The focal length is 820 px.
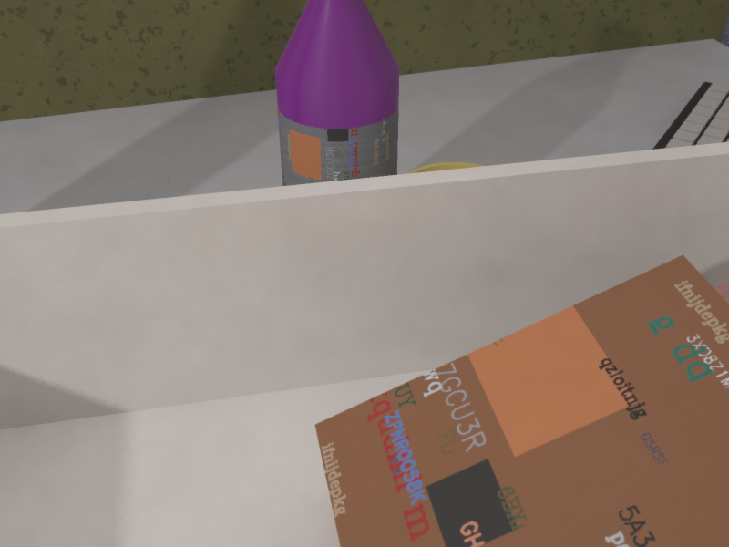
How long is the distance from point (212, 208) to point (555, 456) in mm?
182

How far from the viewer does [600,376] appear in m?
0.307

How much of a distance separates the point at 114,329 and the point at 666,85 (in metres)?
0.599

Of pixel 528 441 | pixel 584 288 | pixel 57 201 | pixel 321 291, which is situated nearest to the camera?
pixel 528 441

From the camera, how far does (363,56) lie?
1.392 ft

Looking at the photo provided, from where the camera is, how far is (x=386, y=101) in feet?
1.442

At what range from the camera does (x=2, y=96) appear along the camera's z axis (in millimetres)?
707

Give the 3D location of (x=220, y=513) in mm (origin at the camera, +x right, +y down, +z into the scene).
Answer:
(-65, 109, 373)

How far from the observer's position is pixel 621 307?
327 mm

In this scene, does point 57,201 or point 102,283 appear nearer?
point 102,283

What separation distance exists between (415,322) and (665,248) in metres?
0.138

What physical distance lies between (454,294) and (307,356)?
83 millimetres

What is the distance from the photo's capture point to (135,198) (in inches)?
24.04

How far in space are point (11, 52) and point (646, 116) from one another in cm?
54.9

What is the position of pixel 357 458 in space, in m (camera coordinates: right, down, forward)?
(-0.003, 0.073, 0.325)

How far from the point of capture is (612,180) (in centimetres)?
40.3

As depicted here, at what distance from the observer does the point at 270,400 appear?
1.419ft

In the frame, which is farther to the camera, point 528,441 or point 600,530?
point 528,441

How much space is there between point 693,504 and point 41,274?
28.2 centimetres

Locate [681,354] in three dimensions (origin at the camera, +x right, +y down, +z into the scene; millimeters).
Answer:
(115, 29, 300)

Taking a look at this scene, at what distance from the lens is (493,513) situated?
0.928ft

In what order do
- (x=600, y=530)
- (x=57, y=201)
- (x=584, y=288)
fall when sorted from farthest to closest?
1. (x=57, y=201)
2. (x=584, y=288)
3. (x=600, y=530)
